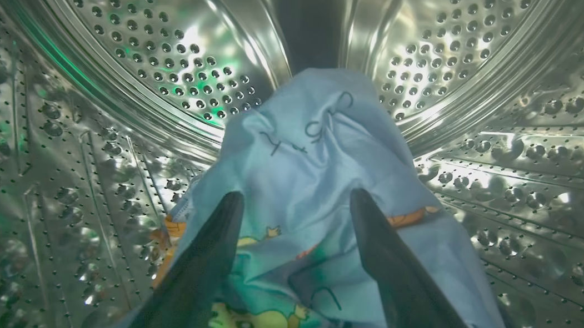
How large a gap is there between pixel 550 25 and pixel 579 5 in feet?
0.077

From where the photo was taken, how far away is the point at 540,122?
215 mm

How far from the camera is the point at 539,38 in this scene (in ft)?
0.692

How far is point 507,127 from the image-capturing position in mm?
239

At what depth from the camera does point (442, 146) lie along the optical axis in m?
0.277

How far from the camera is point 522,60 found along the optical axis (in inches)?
8.87

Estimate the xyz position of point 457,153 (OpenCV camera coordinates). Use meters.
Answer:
(0.168, -0.010, 0.267)

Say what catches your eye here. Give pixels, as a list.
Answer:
- clothes (309, 150)
- steel drum (115, 39)

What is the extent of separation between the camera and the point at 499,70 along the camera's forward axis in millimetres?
237

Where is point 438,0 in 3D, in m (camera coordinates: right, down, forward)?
(0.123, -0.137, 0.212)

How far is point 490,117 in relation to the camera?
0.828 feet

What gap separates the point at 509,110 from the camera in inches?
9.46
